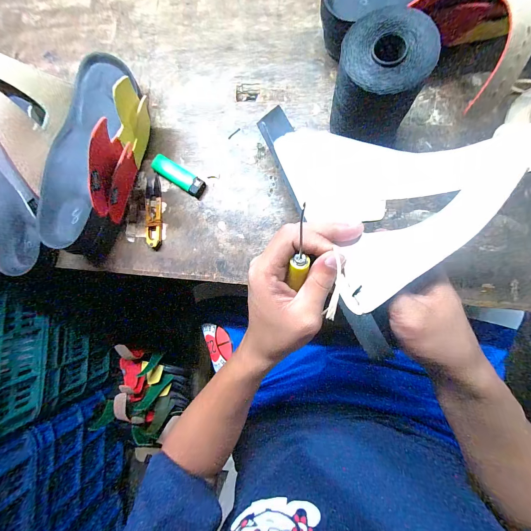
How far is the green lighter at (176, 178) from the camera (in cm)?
33.2
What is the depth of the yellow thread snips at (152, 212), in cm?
33.6
